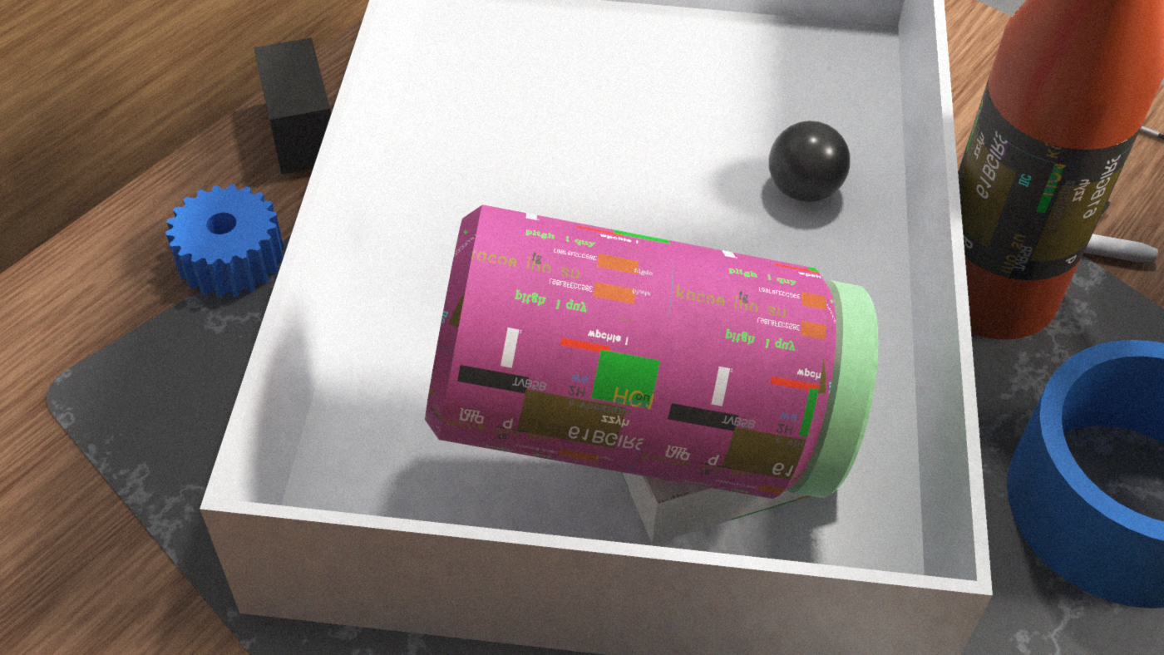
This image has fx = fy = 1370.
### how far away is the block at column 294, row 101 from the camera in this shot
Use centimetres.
Somewhere near 63.8 centimetres.

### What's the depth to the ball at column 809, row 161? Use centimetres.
It's roughly 61.9 centimetres from the lens.

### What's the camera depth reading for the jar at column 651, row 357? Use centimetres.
Close to 44.7 centimetres.

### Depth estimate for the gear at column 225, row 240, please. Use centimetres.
It's about 60.0 centimetres away.

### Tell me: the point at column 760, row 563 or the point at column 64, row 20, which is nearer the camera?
The point at column 760, row 563 is nearer.

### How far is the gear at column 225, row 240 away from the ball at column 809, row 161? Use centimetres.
Around 26.2 centimetres, point to point.

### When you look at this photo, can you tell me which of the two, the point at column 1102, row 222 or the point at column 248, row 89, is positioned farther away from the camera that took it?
The more distant is the point at column 248, row 89.

